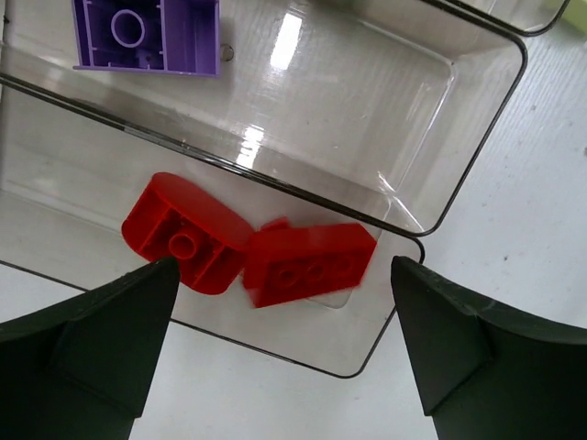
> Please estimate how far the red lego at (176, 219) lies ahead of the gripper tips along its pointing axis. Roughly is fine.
Approximately 27 mm.
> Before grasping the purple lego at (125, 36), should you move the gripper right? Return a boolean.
False
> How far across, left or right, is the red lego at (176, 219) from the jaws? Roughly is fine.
50 mm left.
